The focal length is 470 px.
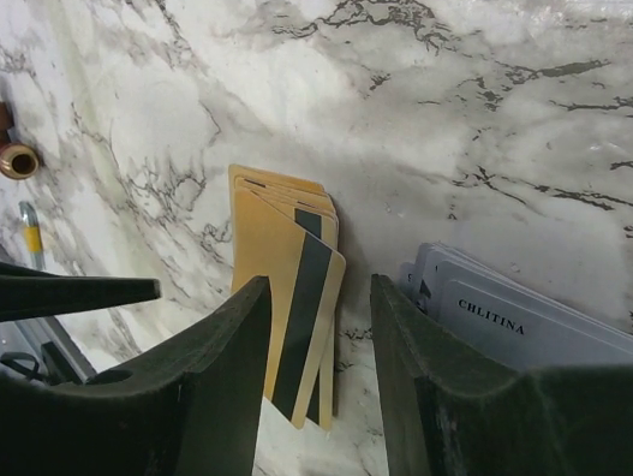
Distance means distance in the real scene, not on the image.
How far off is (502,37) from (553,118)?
0.022 meters

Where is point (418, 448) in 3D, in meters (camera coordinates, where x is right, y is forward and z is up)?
(0.014, 0.063, -0.028)

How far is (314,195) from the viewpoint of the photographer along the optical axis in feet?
0.527

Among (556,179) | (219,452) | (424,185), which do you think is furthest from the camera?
(424,185)

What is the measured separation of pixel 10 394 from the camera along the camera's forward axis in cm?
3.8

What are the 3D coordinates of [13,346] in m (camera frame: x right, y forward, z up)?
(-0.381, 0.611, -0.137)

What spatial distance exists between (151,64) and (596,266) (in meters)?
0.201

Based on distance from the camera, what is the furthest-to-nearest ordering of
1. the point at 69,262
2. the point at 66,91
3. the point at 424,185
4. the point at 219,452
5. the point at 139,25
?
the point at 69,262 > the point at 66,91 > the point at 139,25 > the point at 424,185 > the point at 219,452

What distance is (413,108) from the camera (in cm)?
12.8

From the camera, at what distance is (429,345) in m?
0.088

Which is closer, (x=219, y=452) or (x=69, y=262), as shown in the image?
(x=219, y=452)

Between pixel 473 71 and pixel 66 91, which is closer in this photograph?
pixel 473 71

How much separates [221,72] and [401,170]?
0.298ft

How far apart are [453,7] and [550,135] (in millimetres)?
40

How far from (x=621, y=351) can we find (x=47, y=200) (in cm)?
40.2

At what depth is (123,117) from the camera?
253 millimetres

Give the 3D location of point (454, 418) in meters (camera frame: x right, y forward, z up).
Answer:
(0.014, 0.046, -0.018)

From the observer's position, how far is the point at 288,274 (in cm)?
17.5

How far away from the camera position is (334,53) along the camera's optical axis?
0.143m

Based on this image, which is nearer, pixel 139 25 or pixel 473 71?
pixel 473 71

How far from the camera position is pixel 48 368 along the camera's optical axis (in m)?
0.480

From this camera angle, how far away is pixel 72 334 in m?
0.422

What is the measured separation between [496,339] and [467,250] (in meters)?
0.024
